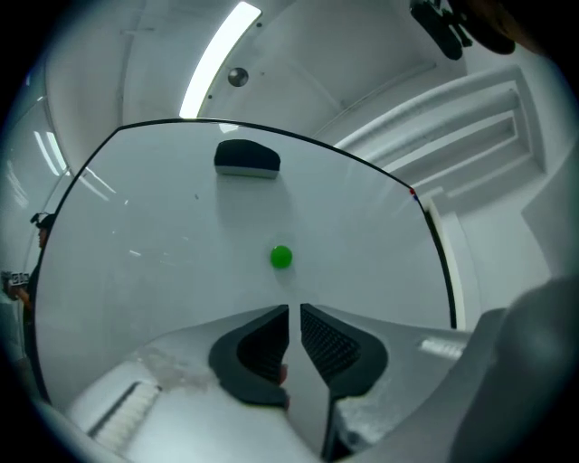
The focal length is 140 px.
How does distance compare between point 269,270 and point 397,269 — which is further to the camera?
point 397,269

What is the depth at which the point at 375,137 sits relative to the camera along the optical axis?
1.797 ft

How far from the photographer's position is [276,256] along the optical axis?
6.91 inches

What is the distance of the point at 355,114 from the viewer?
107.1 centimetres

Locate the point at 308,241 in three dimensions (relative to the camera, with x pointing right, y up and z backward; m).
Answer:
(0.024, -0.013, -0.207)

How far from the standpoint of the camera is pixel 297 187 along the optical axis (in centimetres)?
24.7

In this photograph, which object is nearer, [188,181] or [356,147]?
[188,181]

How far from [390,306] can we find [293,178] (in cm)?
31.0

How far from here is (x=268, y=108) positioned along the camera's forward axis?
121.1 cm

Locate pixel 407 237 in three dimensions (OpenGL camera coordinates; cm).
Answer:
(32.7, -1.2, -31.9)

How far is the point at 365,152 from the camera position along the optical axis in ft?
2.091

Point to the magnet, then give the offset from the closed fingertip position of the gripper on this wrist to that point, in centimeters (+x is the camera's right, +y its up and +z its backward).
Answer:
[280, 257], offset (-2.3, 2.2, -6.6)

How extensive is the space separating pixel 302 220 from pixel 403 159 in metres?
0.904

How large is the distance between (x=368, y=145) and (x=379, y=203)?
50.0 cm

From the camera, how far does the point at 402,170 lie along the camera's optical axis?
2.269ft

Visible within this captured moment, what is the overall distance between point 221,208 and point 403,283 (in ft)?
1.266

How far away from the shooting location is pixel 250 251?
17.3cm

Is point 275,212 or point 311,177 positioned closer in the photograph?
point 275,212
